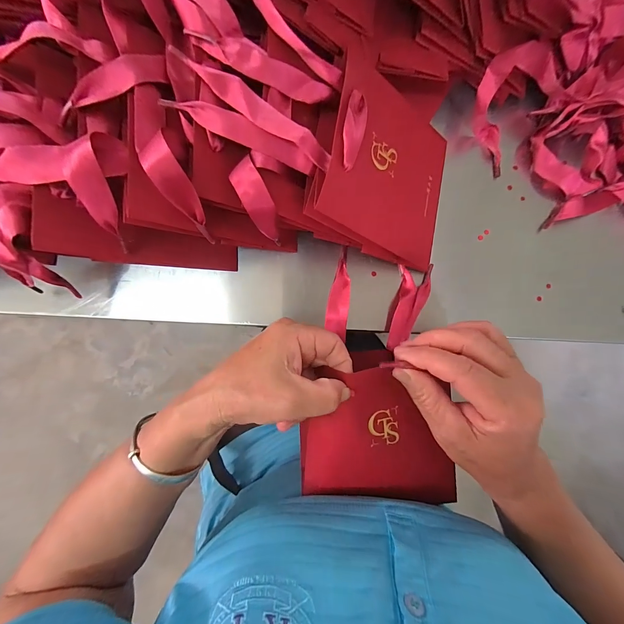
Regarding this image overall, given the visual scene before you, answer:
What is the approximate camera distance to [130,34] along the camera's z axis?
0.641ft

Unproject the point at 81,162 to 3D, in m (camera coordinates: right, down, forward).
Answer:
(-0.136, -0.088, 0.172)

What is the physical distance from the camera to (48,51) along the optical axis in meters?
0.194

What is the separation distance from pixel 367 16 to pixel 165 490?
410 millimetres

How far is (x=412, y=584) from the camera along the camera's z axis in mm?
177

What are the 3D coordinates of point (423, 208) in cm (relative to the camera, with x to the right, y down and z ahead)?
(10.5, -9.7, 27.4)

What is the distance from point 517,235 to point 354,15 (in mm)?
252

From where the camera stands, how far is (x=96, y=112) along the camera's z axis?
18.9 cm

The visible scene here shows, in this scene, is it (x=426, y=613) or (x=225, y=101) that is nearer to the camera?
(x=426, y=613)

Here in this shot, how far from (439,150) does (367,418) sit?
10.57 inches

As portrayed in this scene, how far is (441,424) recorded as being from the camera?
0.198m

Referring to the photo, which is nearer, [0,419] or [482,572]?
[482,572]

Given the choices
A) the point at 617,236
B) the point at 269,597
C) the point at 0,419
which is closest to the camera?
the point at 269,597

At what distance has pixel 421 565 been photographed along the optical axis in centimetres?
18.7

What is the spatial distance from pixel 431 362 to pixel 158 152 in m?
0.215

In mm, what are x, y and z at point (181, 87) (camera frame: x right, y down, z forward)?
(-90, -155, 202)

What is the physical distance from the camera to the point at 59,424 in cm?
101.4

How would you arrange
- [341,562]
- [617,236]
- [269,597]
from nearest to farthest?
[269,597], [341,562], [617,236]

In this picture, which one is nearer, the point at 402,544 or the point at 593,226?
the point at 402,544

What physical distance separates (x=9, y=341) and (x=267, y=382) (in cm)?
144.2

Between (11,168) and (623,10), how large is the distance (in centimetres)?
49.6

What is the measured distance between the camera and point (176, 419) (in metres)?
0.196

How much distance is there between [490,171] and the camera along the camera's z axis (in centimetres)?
30.7
